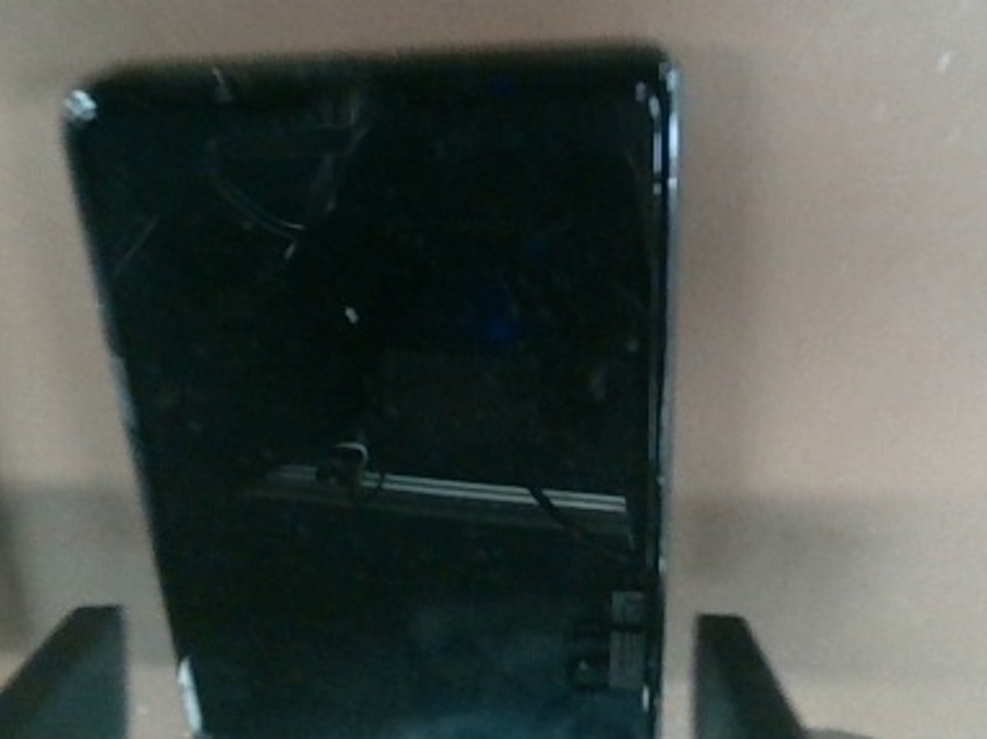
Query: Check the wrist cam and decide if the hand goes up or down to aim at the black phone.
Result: Up.
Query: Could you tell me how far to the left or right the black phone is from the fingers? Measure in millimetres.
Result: 2 mm to the left.
